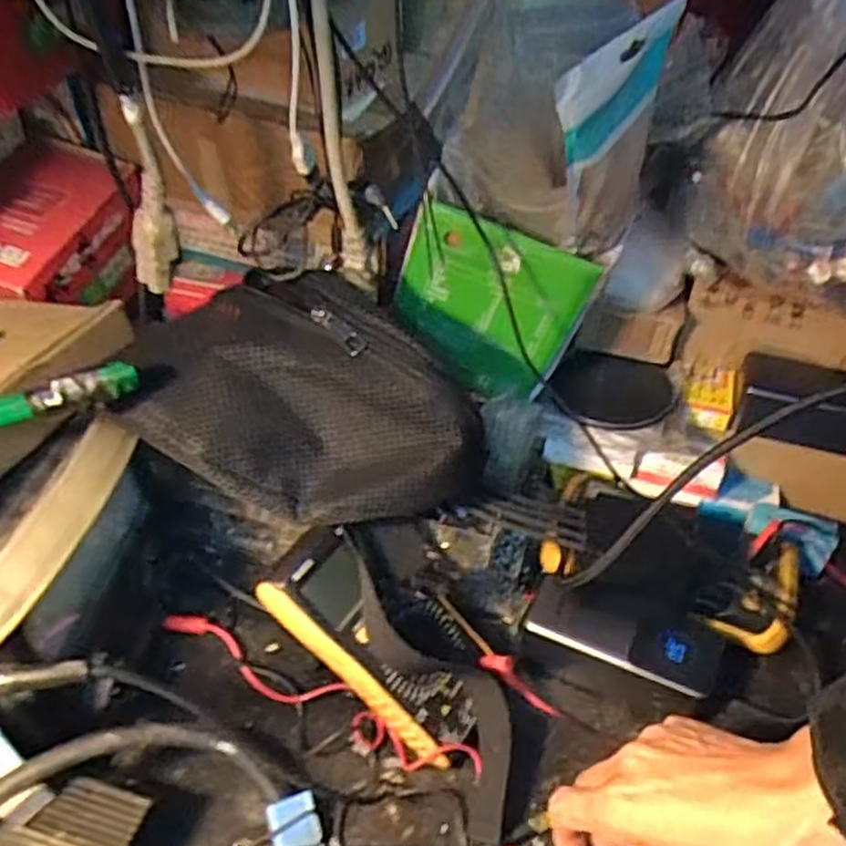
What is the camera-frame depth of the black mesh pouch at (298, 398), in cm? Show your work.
Edges: (177, 317), (459, 498)
True size parallel to the image plane ≈ 19.9 cm
Size in pixels = √((459 − 177)² + (498 − 317)²) = 335 px
Focal length ≈ 730 px
Depth = focal length × true size / size in pixels = 730 × 19.9 / 335 = 43.4 cm
